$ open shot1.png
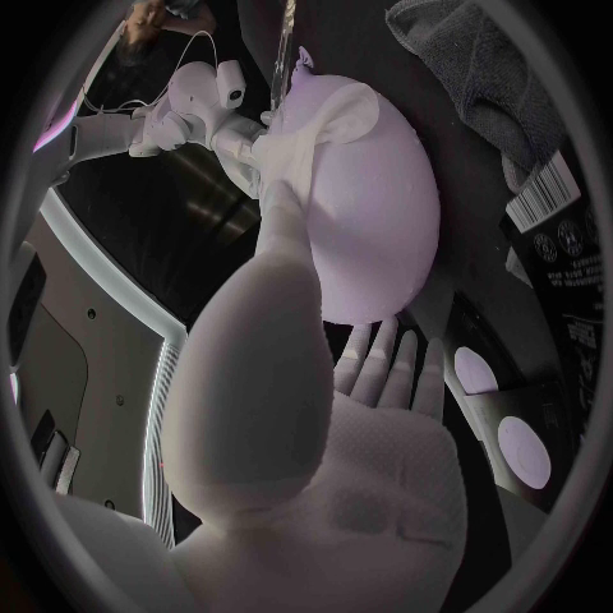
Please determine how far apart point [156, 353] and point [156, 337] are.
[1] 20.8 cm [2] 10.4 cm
2
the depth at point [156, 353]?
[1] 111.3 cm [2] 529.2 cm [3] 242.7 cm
1
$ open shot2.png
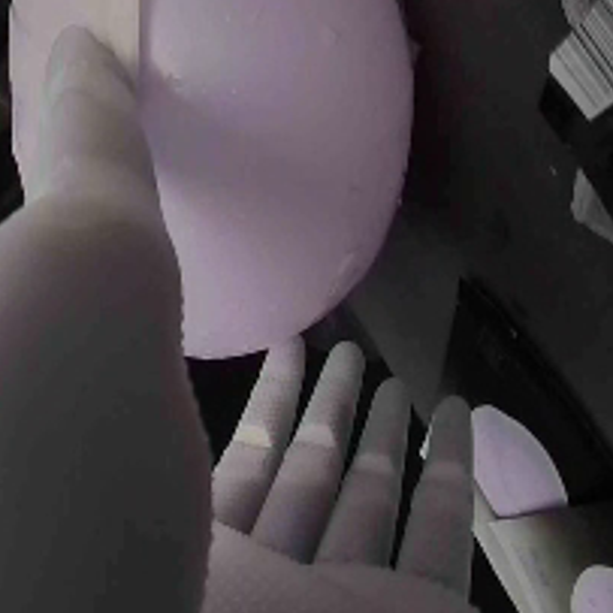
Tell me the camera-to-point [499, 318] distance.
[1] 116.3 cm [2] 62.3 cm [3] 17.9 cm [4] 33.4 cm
3
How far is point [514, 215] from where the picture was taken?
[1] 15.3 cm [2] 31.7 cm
1
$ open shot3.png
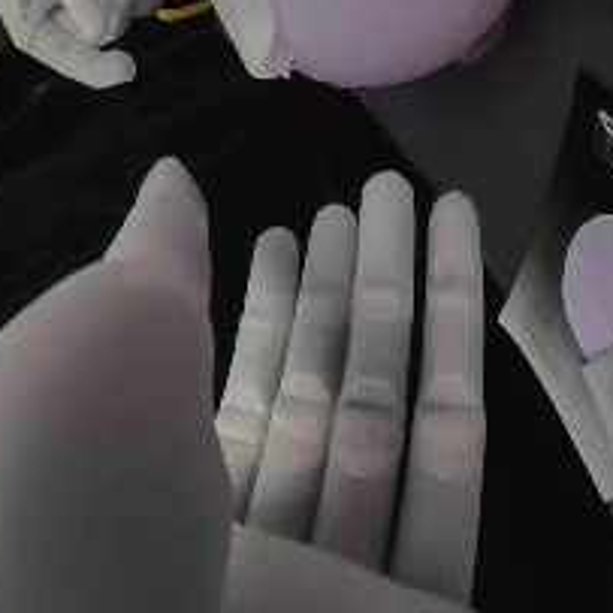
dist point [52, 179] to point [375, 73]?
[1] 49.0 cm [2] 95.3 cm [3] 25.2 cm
2
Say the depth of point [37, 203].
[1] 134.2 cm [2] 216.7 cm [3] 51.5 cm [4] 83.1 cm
4
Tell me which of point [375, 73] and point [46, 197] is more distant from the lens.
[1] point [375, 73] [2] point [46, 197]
2
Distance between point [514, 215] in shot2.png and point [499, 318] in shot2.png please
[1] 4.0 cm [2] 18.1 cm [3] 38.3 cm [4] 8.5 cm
1
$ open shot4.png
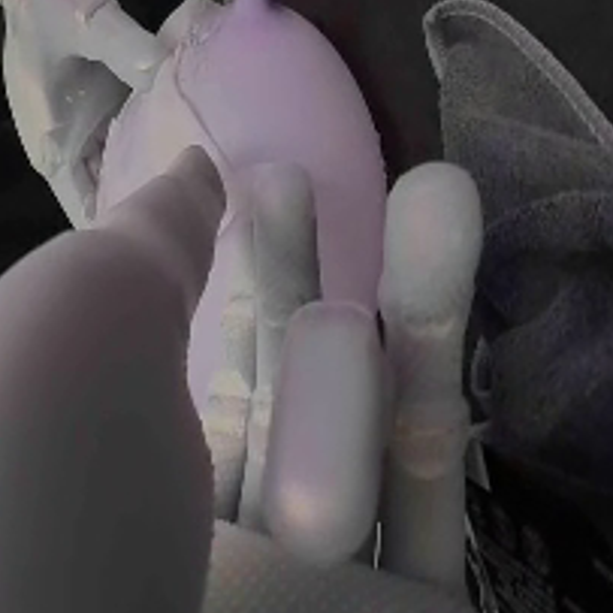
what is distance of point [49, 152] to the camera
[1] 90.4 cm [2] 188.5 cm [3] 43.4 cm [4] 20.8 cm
4
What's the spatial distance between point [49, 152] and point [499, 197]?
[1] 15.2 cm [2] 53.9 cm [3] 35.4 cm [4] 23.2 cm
4
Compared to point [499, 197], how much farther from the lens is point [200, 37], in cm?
2.4 cm.
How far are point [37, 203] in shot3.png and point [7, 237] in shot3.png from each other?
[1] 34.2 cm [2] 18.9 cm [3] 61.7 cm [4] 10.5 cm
4
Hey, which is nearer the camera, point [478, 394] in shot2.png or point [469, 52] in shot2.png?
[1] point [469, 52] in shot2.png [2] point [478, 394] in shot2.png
1
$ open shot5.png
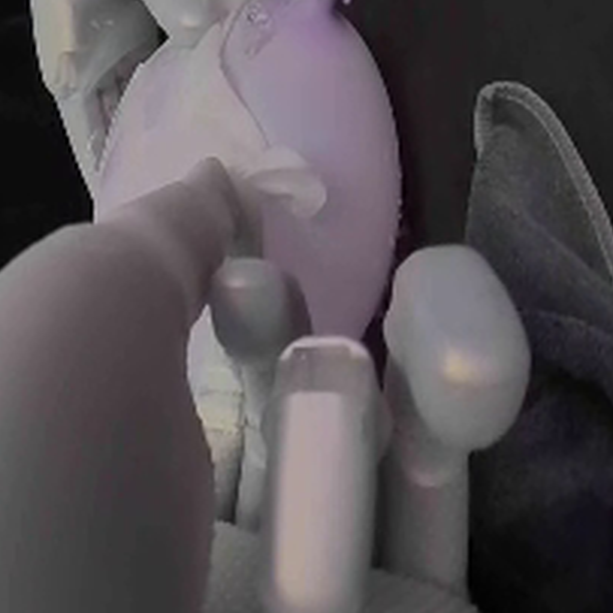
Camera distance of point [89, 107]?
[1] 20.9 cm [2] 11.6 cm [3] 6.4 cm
1
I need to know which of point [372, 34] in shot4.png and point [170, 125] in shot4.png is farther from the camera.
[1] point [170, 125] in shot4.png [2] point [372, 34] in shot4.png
2
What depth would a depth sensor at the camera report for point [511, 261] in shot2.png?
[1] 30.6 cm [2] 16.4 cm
2
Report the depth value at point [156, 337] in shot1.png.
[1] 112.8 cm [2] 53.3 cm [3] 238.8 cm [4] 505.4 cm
1
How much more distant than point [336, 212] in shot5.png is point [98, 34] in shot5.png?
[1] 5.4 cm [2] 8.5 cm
1
